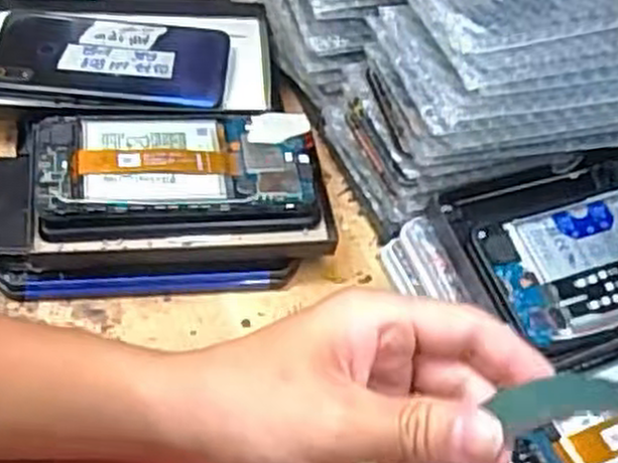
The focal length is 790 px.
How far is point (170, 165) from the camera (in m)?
0.461
